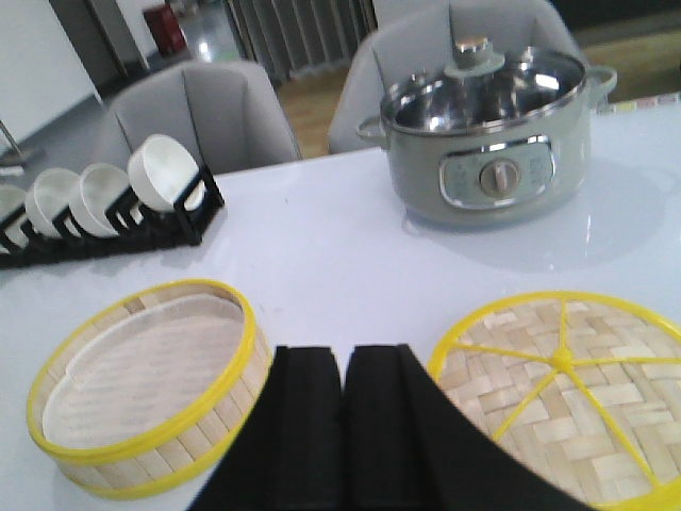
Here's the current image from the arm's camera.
[request] Any idea how far the spot at pixel (336, 430) is from the spot at pixel (137, 95)? (Unit: centimeters) Reply in plain English.
[reply] About 110.9 centimetres, straight-line.
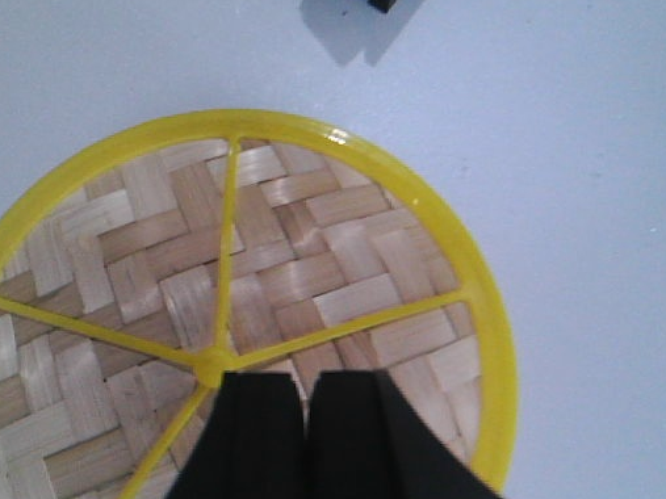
[request] Any idea how far the spot at pixel (162, 15) is from the spot at pixel (11, 5)? (Unit: centimeters) Reply in plain English.
[reply] About 10.2 centimetres, straight-line.
